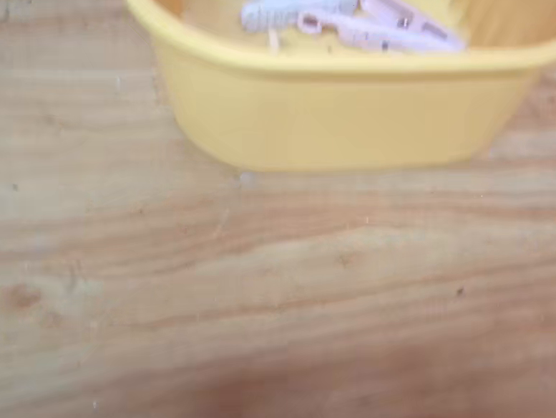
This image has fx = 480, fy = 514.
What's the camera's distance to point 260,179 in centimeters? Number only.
19.1

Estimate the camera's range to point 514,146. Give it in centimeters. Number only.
20.8

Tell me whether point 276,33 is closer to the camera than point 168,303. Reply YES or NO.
NO

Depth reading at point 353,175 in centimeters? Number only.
19.4

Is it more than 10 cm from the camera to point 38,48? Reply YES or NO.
YES

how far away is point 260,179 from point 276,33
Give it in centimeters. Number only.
7.7

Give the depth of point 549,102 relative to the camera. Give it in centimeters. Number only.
22.5

